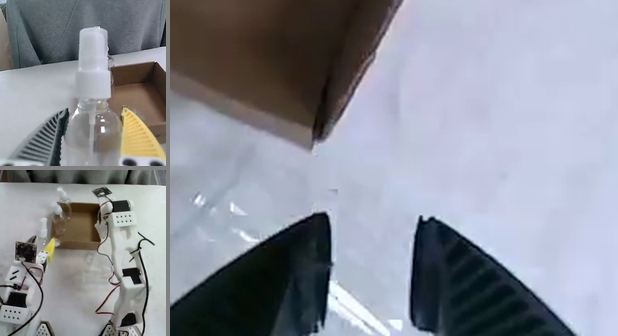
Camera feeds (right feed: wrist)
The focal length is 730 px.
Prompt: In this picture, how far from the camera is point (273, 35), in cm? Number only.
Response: 20.0

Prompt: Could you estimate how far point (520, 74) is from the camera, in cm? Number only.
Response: 20.6

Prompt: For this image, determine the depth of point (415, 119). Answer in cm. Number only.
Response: 20.7

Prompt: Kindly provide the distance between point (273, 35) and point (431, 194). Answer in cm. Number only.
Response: 6.4

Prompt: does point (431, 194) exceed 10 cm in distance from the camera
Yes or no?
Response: yes

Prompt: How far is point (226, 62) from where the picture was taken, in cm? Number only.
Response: 19.3

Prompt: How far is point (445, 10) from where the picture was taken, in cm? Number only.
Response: 19.9

